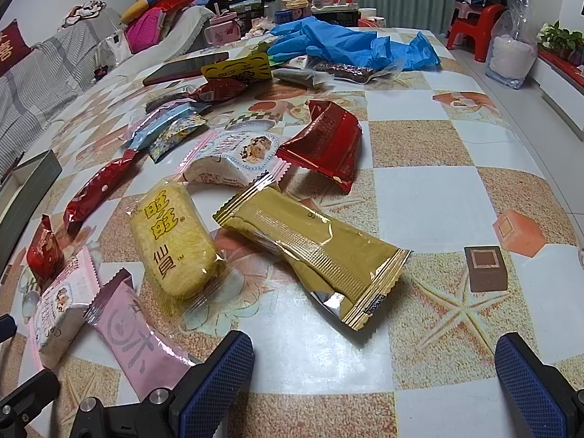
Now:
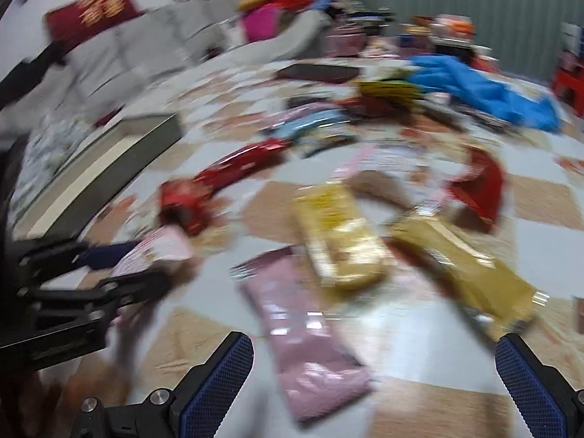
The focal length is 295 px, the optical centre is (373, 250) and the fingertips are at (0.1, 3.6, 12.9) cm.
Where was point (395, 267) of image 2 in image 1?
[232, 260]
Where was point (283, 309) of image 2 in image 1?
[126, 338]
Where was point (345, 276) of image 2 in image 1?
[175, 285]
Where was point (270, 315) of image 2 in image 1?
[118, 347]
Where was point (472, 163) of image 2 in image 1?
[313, 119]
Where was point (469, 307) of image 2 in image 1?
[315, 291]
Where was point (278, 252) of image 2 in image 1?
[118, 276]
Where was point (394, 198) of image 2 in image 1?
[233, 181]
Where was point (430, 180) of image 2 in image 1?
[268, 150]
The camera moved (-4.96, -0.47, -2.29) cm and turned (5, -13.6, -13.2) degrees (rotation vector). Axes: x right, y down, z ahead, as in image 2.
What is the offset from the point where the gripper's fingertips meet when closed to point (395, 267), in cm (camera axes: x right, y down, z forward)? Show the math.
In image 1: (232, 260)
Lens distortion: too large to triangulate
Estimated depth ≈ 16.9 cm
Right of the camera = (x - centre x) · depth / focal length = (395 - 373) · 16.9 / 295 = 1.3 cm
Down from the camera = (y - centre y) · depth / focal length = (267 - 250) · 16.9 / 295 = 1.0 cm
From the fingertips = (right, down, depth) - fingertips = (1.3, 1.0, 16.9) - (0.1, 3.6, 12.9) = (1.2, -2.6, 4.0) cm
Between the fingers? no
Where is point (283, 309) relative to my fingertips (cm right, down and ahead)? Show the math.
In image 1: (126, 338)
Lens distortion: too large to triangulate
Estimated depth ≈ 14.1 cm
Right of the camera ≈ -4.5 cm
Down from the camera ≈ 3.0 cm
From the fingertips = (right, down, depth) - fingertips = (-4.5, 3.0, 14.1) - (0.1, 3.6, 12.9) = (-4.6, -0.6, 1.2) cm
Between the fingers? maybe
